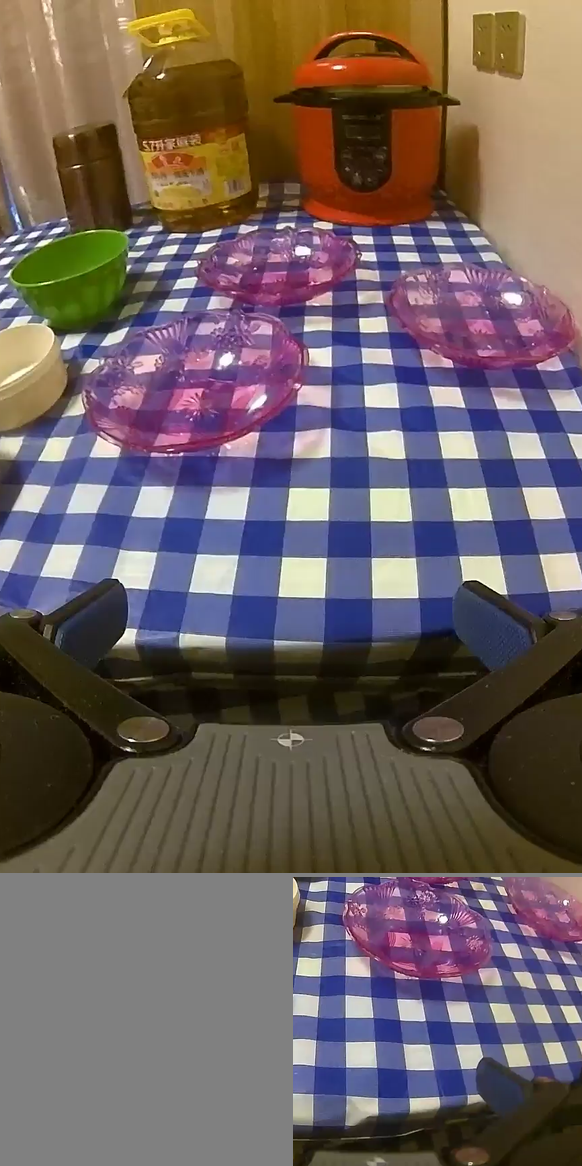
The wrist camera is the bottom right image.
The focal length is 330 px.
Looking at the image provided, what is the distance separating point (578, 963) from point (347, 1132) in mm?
441

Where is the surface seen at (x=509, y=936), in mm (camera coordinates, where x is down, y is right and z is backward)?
(-130, 116, -504)

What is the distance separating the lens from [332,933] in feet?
1.284

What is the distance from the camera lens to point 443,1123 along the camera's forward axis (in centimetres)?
32.0

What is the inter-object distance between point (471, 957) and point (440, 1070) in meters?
0.170

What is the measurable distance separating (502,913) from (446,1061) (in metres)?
0.319

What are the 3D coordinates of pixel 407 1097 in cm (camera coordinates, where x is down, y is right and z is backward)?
(6.8, -2.6, -29.5)

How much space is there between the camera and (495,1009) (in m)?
0.396

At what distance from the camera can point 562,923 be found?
578 millimetres

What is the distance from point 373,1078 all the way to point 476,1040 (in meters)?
0.123

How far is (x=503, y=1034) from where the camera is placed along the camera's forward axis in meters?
0.375

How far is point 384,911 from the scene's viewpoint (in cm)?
44.9

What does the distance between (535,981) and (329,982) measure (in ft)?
0.908

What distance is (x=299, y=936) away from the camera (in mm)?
376

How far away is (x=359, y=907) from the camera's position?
1.409ft

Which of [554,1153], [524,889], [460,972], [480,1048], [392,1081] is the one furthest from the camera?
[524,889]

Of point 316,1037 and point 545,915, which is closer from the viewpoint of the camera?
point 316,1037

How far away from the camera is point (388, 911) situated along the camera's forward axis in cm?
45.1

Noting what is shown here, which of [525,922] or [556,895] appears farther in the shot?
[556,895]

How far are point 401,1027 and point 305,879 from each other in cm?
29.4

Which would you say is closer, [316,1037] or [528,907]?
[316,1037]

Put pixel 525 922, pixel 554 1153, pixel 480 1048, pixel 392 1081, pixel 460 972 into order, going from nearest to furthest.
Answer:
pixel 554 1153 < pixel 392 1081 < pixel 480 1048 < pixel 460 972 < pixel 525 922

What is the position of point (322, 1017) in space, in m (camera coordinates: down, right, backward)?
(-0.003, -0.113, -0.319)
